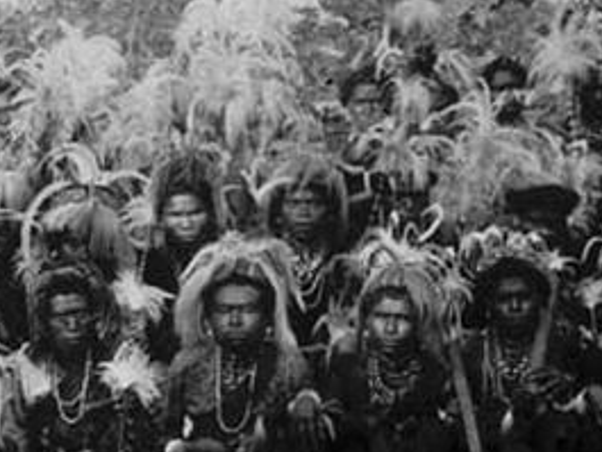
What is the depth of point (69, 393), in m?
5.820
